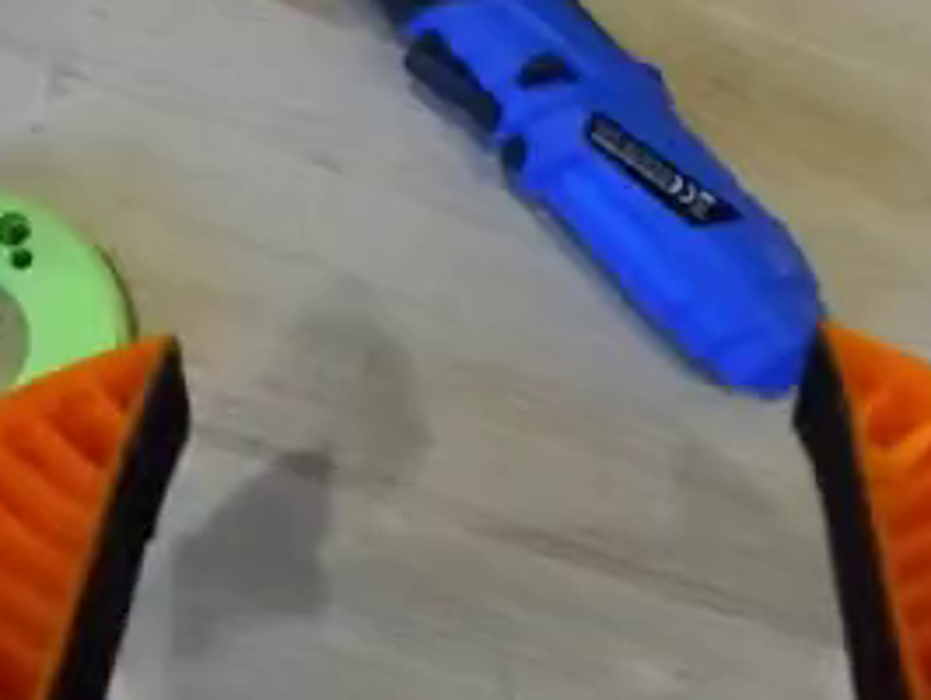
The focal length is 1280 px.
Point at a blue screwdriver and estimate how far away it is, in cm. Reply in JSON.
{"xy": [558, 127], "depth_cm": 36.7}
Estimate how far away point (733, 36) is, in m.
0.42
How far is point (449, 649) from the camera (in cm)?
37.1
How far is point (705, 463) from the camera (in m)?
0.39
